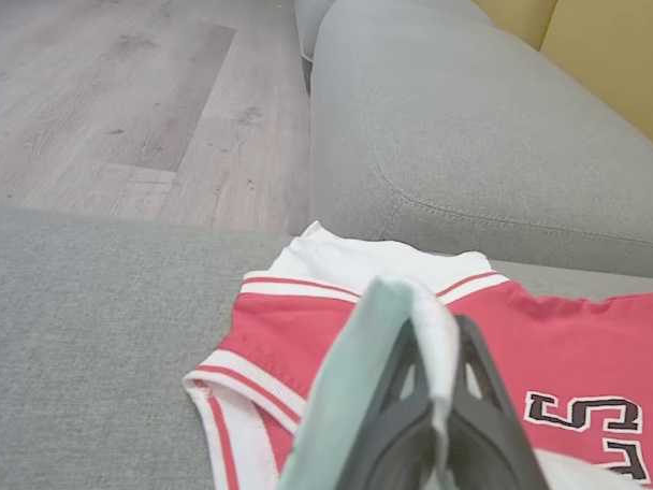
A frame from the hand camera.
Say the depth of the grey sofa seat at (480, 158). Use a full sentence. The distance from the camera to the grey sofa seat at (480, 158) comes out to 576 millimeters.
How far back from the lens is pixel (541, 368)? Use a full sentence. The distance between the lens and pixel (541, 368) is 258 millimeters.
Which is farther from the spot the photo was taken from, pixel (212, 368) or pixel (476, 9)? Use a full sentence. Of pixel (212, 368) and pixel (476, 9), the more distant from the viewpoint is pixel (476, 9).
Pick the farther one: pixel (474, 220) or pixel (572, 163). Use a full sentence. Out of pixel (474, 220) and pixel (572, 163), the one further from the camera is pixel (572, 163).
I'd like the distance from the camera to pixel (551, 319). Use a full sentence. The scene depth at pixel (551, 319) is 300 millimeters.
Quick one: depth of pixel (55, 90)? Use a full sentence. The scene depth at pixel (55, 90) is 1391 millimeters.
